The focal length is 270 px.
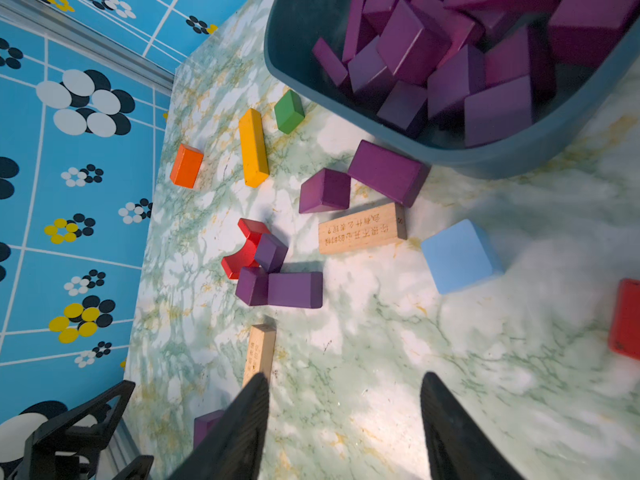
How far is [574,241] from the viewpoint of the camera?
127mm

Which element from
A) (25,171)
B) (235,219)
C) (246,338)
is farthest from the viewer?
(25,171)

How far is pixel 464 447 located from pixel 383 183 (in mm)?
152

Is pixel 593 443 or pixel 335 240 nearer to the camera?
pixel 593 443

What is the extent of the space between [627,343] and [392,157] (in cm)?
14.6

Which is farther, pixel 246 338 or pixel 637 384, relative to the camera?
pixel 246 338

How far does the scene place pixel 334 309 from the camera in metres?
0.223

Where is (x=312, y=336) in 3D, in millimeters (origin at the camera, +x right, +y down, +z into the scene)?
(-5, 78, 236)

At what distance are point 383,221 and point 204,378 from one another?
30.4 cm

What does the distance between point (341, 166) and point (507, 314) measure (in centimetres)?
16.2

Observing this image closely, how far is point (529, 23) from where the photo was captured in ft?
0.476

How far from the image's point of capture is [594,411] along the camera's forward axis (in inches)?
4.57

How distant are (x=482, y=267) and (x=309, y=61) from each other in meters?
0.225

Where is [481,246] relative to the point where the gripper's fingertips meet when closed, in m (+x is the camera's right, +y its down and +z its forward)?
(0.073, -0.046, 0.032)

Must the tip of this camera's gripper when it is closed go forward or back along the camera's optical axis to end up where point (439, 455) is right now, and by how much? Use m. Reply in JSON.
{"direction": "back", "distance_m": 0.020}

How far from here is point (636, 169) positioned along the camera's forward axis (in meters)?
0.114

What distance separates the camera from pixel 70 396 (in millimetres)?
584

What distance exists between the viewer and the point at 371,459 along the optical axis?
0.186 m

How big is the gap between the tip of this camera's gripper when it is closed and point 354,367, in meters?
0.117

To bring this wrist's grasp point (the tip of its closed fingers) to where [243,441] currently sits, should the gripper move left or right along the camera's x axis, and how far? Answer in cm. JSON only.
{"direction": "left", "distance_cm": 2.8}

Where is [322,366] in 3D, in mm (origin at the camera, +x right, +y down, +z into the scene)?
(3, 98, 225)

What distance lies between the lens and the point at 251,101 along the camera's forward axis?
0.356 metres

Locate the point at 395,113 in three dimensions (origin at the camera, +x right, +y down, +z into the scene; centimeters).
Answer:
(5.3, -8.2, 18.2)

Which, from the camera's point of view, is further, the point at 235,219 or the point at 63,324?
the point at 63,324

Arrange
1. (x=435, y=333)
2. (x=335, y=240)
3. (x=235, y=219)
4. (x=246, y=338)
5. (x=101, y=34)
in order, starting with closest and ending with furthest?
(x=435, y=333) < (x=335, y=240) < (x=246, y=338) < (x=235, y=219) < (x=101, y=34)

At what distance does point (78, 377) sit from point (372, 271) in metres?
0.704

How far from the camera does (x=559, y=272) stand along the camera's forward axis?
5.09 inches
